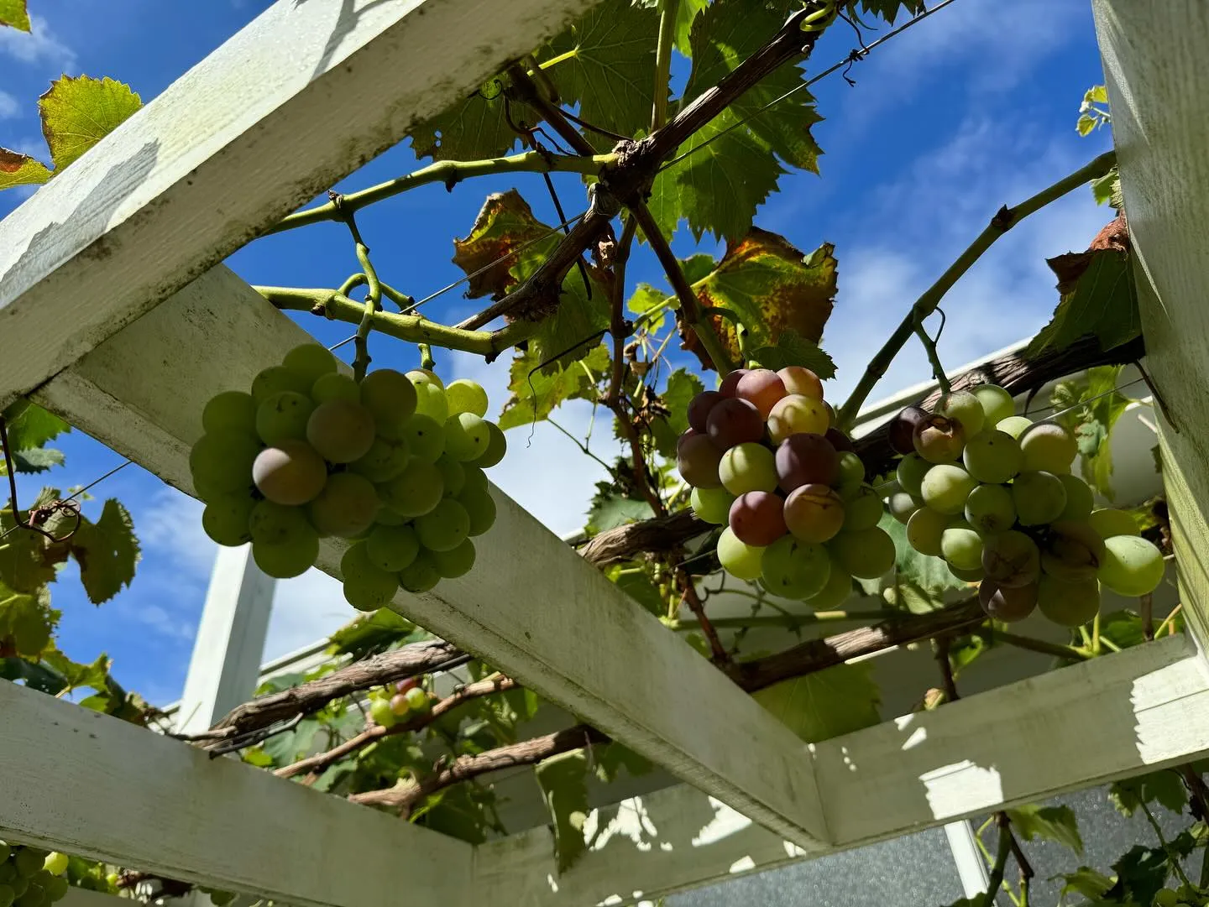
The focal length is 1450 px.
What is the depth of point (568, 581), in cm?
78.2
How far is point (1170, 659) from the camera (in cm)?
87.1
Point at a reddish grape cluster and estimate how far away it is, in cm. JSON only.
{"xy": [1012, 510], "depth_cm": 62.9}
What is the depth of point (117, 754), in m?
0.852
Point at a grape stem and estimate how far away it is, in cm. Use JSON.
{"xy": [960, 269], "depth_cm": 71.1}
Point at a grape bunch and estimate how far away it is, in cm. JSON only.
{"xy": [348, 473], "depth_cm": 55.8}
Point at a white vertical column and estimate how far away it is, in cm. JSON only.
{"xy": [227, 642], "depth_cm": 159.1}
